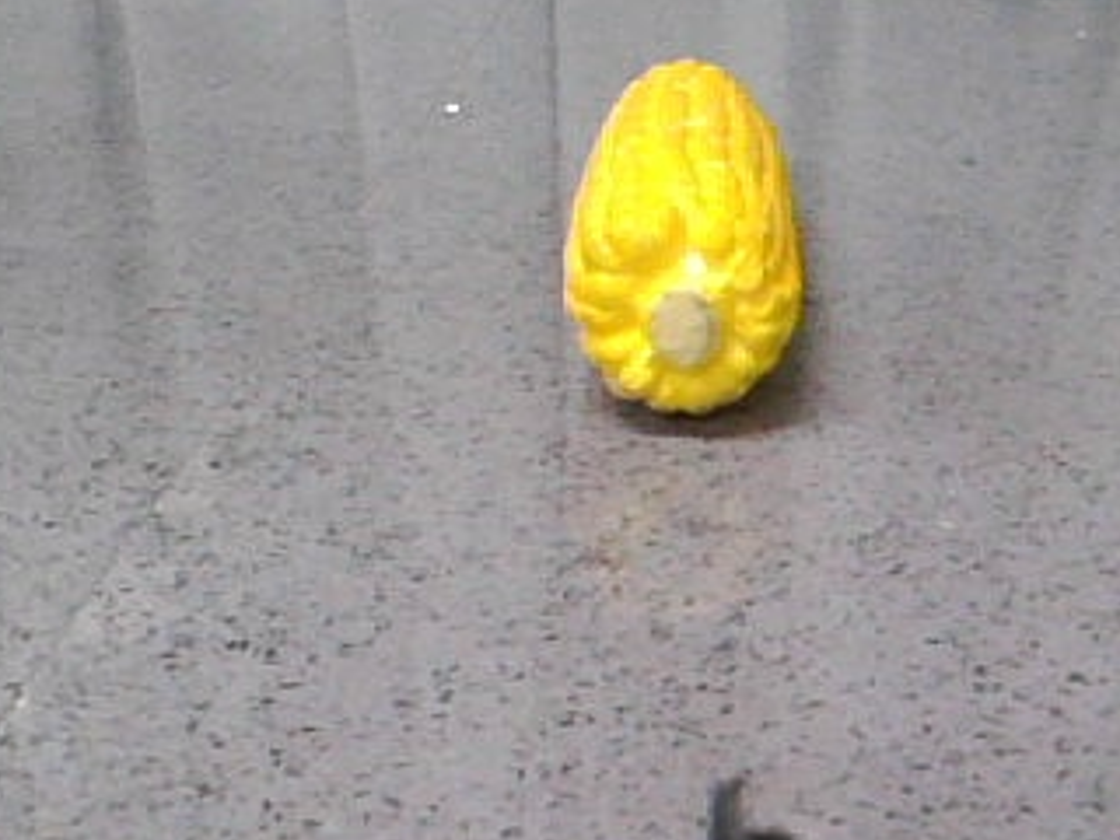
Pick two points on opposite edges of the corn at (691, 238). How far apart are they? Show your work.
Physical span ~ 4.9 cm
Edges: (568, 238), (803, 238)
Apparent span = 803 - 568 = 235 px
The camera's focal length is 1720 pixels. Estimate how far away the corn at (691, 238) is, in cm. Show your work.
Distance from the camera = focal length * physical span / apparent span = 1720 * 4.9 / 235 = 35.9 cm
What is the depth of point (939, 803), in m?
0.249
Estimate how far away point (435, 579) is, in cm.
30.1
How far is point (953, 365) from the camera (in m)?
0.387
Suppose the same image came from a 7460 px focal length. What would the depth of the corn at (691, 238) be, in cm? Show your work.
Distance from the camera = focal length * physical span / apparent span = 7460 * 4.9 / 235 = 155.5 cm
